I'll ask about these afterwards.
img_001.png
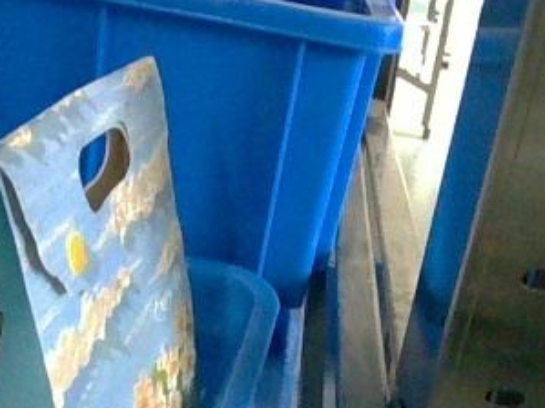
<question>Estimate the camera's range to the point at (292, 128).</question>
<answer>~36.8 cm</answer>
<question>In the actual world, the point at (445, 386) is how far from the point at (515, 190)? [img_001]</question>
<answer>~7.6 cm</answer>
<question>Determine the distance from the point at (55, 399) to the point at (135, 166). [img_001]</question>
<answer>~8.9 cm</answer>
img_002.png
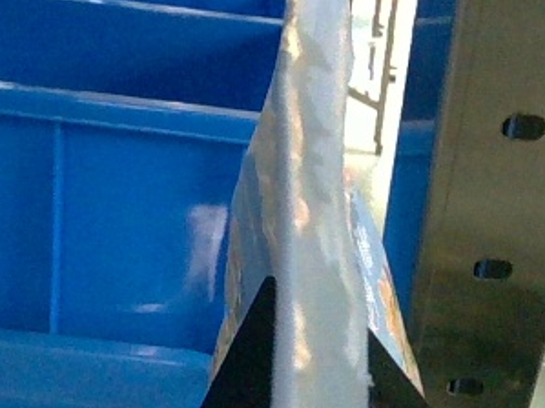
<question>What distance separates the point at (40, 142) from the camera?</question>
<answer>~37.9 cm</answer>
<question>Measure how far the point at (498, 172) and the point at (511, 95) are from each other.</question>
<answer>~2.5 cm</answer>
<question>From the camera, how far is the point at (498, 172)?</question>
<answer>~22.0 cm</answer>
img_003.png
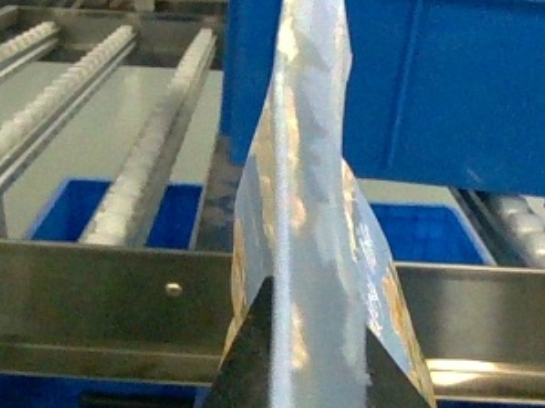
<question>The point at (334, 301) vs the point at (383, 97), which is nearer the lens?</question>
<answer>the point at (334, 301)</answer>
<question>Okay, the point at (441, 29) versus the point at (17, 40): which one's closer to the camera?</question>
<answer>the point at (441, 29)</answer>
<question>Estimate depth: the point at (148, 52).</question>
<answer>~132.7 cm</answer>
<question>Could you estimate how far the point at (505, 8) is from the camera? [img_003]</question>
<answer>~55.5 cm</answer>
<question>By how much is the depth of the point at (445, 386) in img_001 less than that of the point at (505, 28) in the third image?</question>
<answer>31.0 cm</answer>
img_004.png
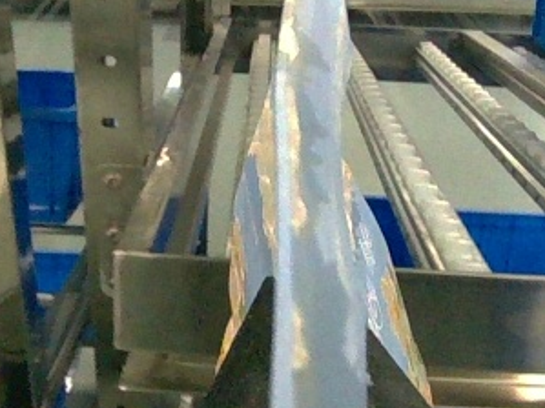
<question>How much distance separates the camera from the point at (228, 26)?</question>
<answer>~118.2 cm</answer>
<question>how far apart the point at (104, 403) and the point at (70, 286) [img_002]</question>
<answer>~6.7 cm</answer>
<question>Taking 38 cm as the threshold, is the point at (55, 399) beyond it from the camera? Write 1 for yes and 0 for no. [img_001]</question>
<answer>0</answer>
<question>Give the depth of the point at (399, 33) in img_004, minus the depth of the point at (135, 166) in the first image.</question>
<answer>104.0 cm</answer>
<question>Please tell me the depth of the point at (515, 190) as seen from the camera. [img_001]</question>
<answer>~21.2 cm</answer>
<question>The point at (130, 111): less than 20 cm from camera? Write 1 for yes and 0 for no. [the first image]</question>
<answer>0</answer>
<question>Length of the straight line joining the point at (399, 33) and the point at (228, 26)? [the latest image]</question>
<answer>~31.5 cm</answer>
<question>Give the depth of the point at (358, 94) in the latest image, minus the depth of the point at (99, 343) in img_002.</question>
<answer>54.5 cm</answer>
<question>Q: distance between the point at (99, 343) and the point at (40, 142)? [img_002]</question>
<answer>~12.3 cm</answer>
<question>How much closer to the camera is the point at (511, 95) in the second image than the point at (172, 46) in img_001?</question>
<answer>14.6 cm</answer>
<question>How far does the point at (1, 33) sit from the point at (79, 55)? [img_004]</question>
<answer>~5.4 cm</answer>
